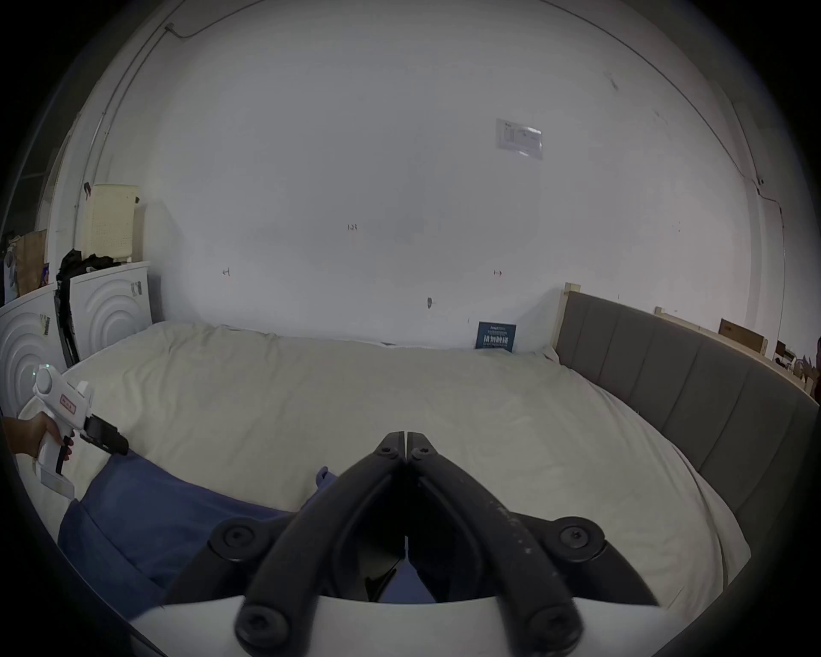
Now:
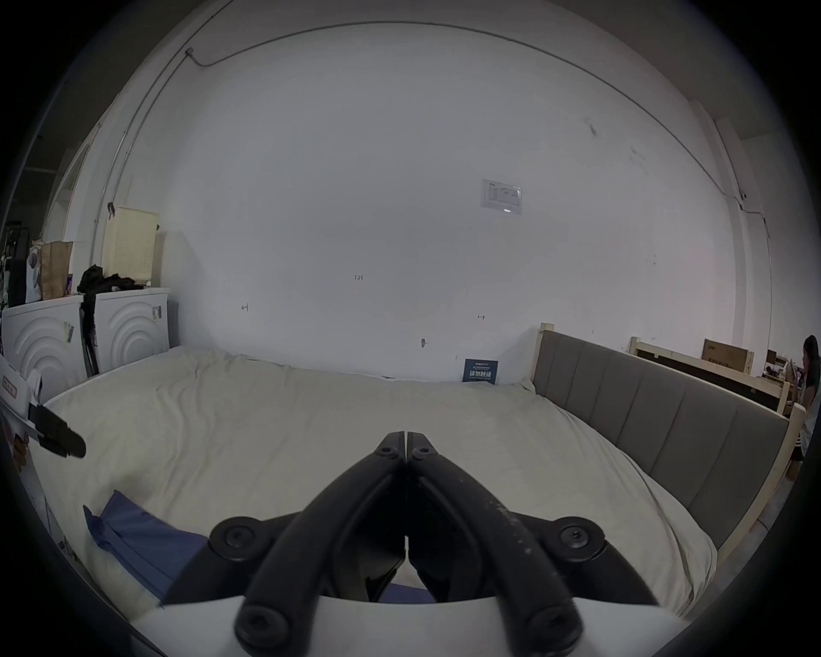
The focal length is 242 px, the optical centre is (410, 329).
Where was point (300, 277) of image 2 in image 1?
[285, 232]
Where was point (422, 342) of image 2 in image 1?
[427, 302]
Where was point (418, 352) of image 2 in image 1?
[424, 314]
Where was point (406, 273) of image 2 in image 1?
[408, 221]
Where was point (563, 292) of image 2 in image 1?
[588, 250]
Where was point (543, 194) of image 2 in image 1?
[565, 141]
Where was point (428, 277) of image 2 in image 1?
[435, 225]
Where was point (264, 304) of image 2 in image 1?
[247, 266]
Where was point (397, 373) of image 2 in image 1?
[399, 339]
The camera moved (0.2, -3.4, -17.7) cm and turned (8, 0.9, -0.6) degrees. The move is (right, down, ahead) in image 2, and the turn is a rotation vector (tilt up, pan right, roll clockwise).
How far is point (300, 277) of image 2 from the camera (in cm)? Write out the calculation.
Same point in image 1: (285, 232)
Lens distortion: too large to triangulate
Estimated depth ≈ 111.7 cm
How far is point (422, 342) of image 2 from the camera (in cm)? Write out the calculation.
Same point in image 1: (427, 302)
Lens distortion: small
Corrected for the turn = (427, 302) rotated by (-8, -0.9, 0.6) degrees = (423, 336)
Disparity in y = 336 - 342 = -6 px, too small to triangulate
Estimated depth ≈ 117.4 cm
